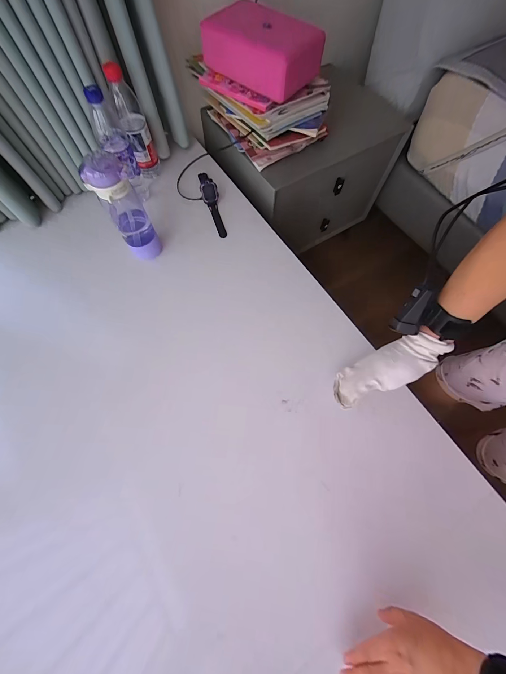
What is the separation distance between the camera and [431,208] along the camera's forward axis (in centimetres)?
96.1

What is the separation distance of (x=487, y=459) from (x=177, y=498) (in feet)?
3.881

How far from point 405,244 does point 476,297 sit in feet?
2.958

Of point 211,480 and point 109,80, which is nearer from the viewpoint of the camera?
point 109,80

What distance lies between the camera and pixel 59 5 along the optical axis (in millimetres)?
427

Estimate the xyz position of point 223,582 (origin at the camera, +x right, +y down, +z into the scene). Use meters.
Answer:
(-0.127, 1.047, 1.096)

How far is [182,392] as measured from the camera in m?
1.452

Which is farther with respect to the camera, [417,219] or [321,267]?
[321,267]

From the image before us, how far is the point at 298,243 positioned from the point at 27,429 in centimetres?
136.6

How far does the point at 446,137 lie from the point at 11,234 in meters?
1.230

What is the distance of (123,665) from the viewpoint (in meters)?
0.790

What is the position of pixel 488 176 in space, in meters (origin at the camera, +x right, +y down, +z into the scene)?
(0.637, -0.434, 0.696)

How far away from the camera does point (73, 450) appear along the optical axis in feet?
3.764

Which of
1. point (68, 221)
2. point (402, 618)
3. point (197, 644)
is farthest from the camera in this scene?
point (197, 644)

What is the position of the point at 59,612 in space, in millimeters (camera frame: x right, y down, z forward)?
(-559, 799, 745)

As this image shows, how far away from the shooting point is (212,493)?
125.6cm

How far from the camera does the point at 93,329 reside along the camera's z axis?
1.330 m

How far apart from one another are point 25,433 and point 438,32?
2212 millimetres

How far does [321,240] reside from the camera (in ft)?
3.322

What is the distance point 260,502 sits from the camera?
128.8 cm

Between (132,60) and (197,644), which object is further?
(197,644)

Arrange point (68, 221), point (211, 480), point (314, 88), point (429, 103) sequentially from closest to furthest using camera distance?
1. point (314, 88)
2. point (68, 221)
3. point (429, 103)
4. point (211, 480)

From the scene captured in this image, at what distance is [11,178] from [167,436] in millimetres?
1168
